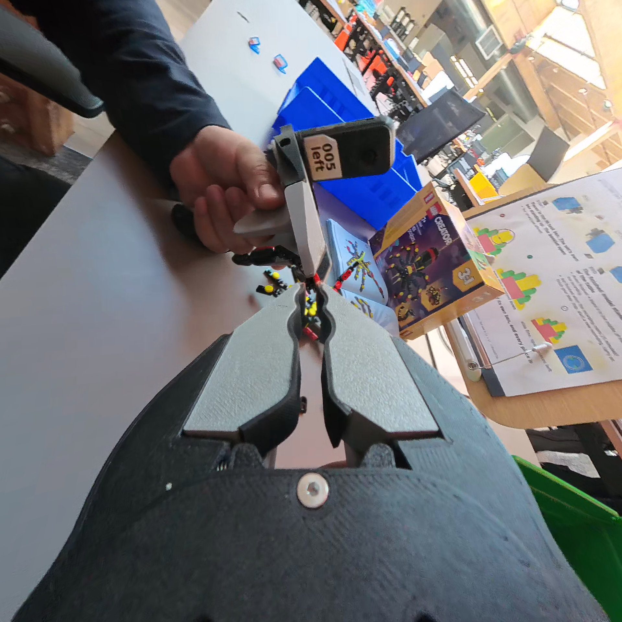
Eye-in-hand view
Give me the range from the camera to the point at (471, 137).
472.8 centimetres
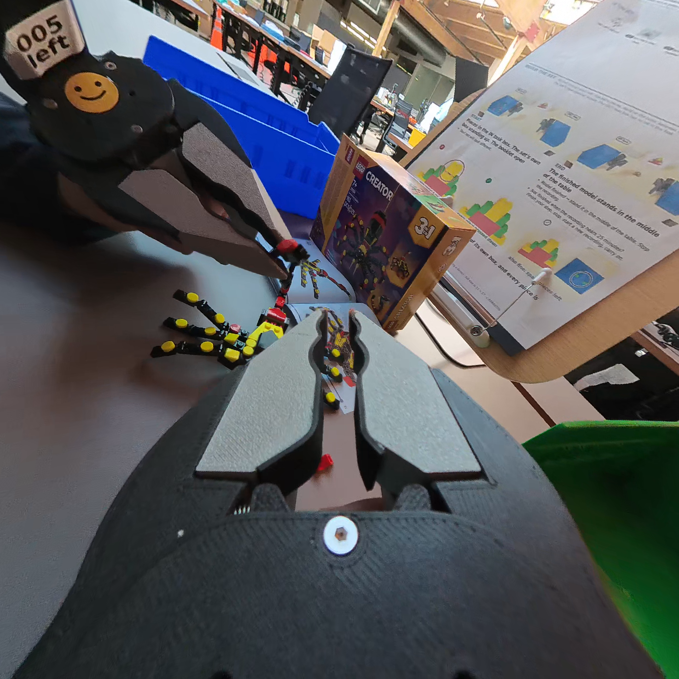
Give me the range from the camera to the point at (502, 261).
31.2 centimetres
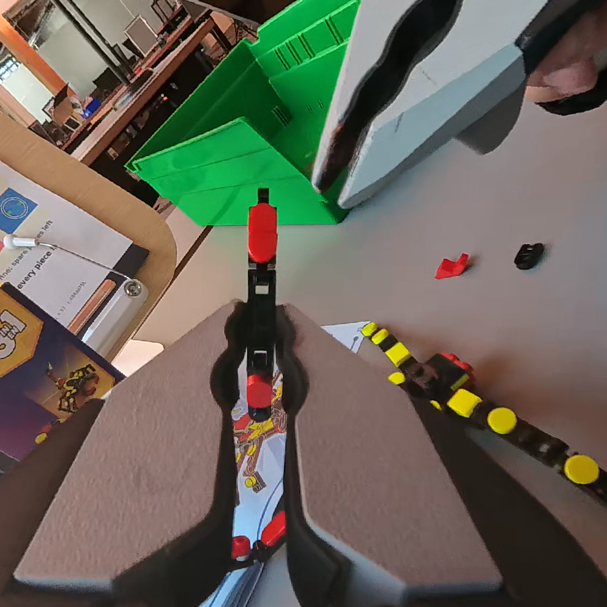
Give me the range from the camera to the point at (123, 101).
212.3 centimetres
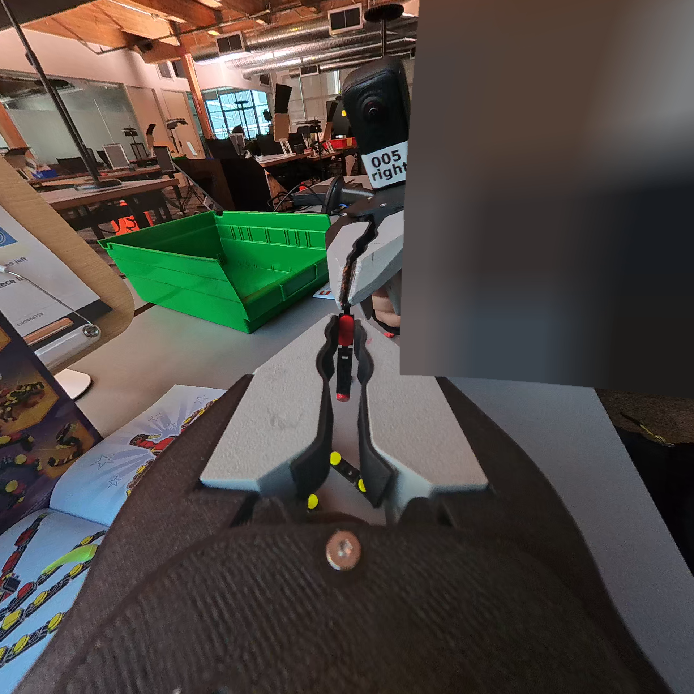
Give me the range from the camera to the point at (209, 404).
27.6 centimetres
